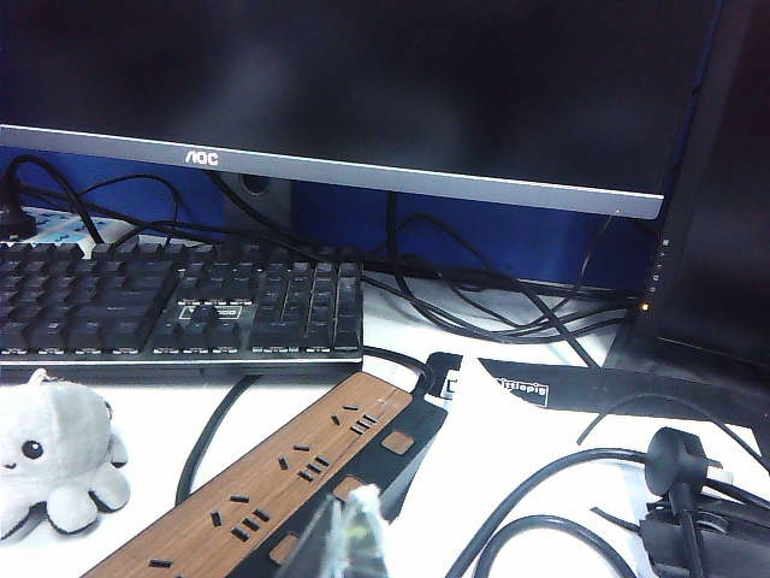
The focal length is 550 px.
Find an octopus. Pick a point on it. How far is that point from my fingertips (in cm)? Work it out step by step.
Where the fingertips would meet: at (340, 500), depth ≈ 9.6 cm
Octopus: at (54, 452), depth ≈ 26.3 cm
Forward = object depth - fingertip depth = 26.3 - 9.6 = 16.7 cm
Right of the fingertips ≈ -15.2 cm
Down from the fingertips ≈ 4.2 cm
Distance = sqrt(forward^2 + right^2 + down^2) = sqrt(16.7^2 + (-15.2)^2 + 4.2^2) = 23.0 cm
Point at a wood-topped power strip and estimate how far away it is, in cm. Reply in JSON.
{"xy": [266, 483], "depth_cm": 26.4}
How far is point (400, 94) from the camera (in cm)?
35.0
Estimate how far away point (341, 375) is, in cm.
39.7
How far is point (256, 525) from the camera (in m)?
0.241
